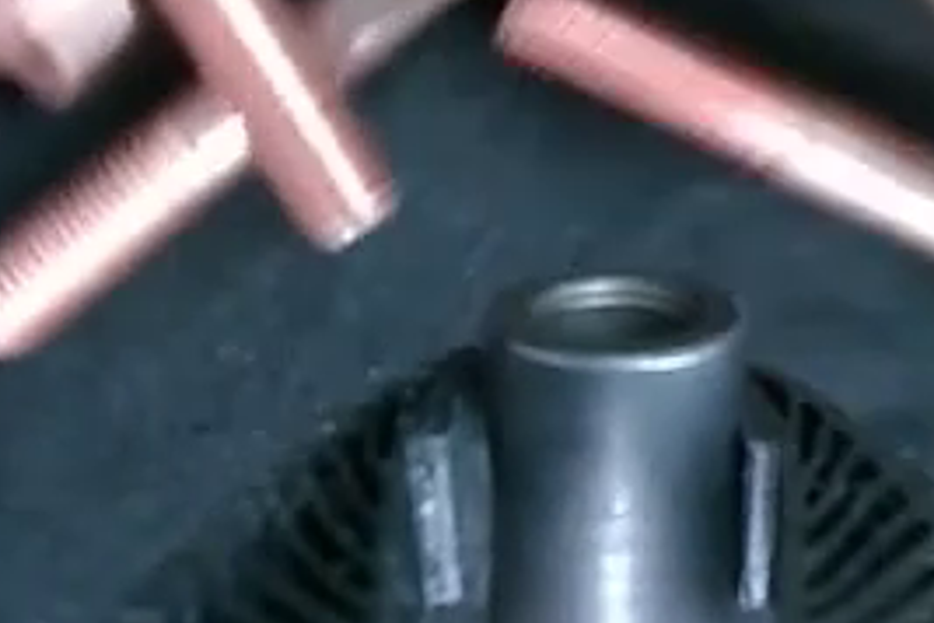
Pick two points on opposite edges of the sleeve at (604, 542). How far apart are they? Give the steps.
True size ≈ 1.9 cm
Opposite edges: (491, 542), (739, 542)
Apparent size = 739 - 491 = 248 px
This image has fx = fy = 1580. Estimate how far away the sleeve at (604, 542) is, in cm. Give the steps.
Distance = focal length * true size / apparent size = 1580 * 1.9 / 248 = 12.1 cm
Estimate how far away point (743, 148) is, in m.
0.16
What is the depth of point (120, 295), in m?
0.17
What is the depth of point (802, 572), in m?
0.10
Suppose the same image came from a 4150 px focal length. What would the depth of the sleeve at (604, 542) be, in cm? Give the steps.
Distance = focal length * true size / apparent size = 4150 * 1.9 / 248 = 31.8 cm
